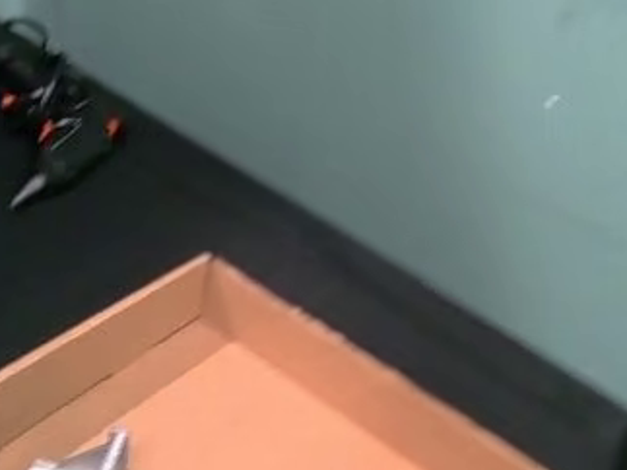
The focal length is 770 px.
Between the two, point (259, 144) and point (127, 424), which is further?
point (259, 144)

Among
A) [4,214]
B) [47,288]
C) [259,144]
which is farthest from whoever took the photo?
[259,144]

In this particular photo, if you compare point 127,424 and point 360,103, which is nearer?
point 127,424

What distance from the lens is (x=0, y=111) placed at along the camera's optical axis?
1.735 ft

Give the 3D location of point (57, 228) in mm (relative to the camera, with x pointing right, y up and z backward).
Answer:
(-149, 4, -442)

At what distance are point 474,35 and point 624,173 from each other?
0.584ft

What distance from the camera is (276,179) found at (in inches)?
36.08

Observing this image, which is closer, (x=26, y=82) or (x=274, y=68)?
(x=26, y=82)

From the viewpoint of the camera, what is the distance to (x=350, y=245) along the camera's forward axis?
0.496 meters

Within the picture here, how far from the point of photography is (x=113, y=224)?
45.7 cm

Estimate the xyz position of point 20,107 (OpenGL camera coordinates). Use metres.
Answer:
(-0.187, 0.080, -0.490)

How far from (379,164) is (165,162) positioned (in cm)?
33.9

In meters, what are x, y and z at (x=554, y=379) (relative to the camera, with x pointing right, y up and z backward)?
(0.138, -0.084, -0.438)

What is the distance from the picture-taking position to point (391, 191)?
82.1 centimetres

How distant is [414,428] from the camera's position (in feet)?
1.157

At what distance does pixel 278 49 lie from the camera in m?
0.847

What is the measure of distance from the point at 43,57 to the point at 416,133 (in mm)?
383

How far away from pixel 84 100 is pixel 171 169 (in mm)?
71

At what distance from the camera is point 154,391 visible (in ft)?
1.169

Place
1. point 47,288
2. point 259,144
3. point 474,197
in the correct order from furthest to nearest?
point 259,144, point 474,197, point 47,288

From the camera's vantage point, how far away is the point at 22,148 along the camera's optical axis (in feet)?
1.633

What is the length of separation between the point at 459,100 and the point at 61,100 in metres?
0.387

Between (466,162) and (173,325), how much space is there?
0.443 meters
